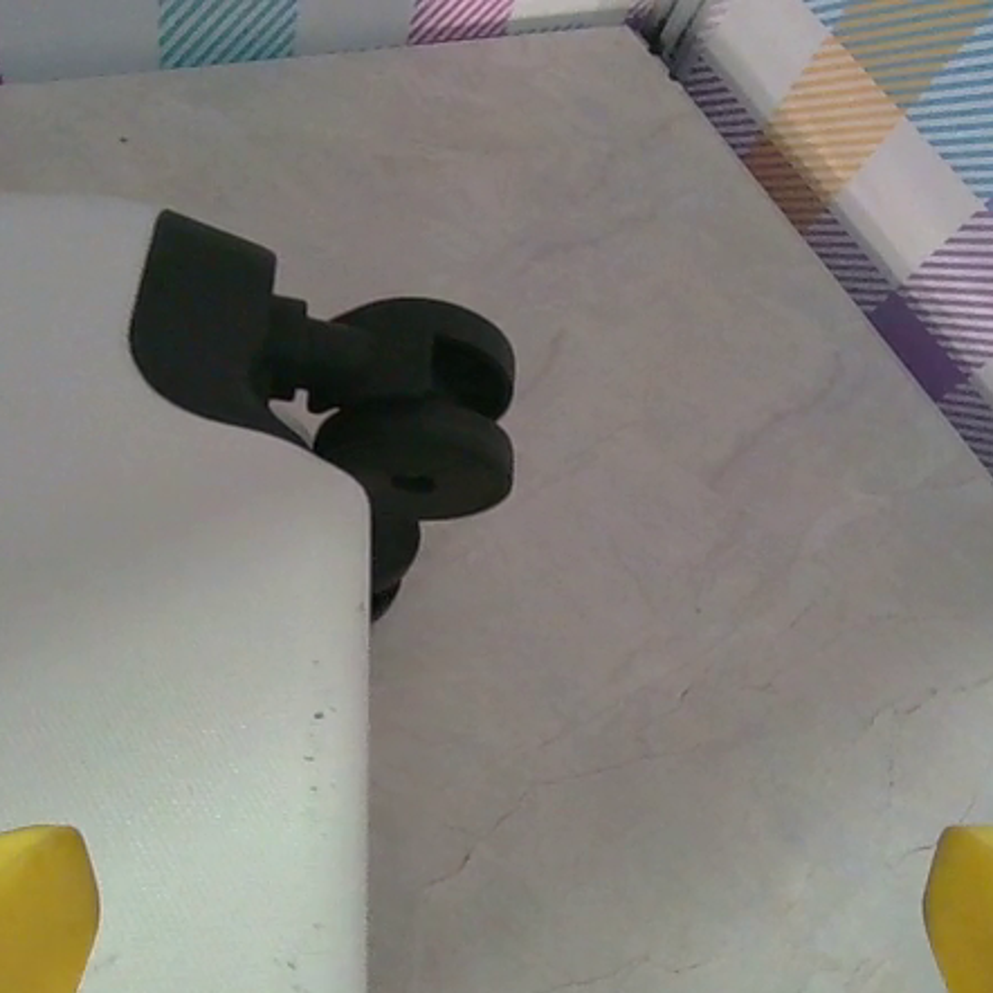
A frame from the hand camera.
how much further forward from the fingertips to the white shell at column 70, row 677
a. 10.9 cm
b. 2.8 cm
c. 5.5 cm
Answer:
c. 5.5 cm
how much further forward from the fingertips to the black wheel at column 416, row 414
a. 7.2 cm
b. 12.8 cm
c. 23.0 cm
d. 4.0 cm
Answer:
b. 12.8 cm
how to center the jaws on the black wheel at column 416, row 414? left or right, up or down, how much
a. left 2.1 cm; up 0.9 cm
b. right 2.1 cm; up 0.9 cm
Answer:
a. left 2.1 cm; up 0.9 cm
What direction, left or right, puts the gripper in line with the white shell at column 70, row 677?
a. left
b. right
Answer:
a. left
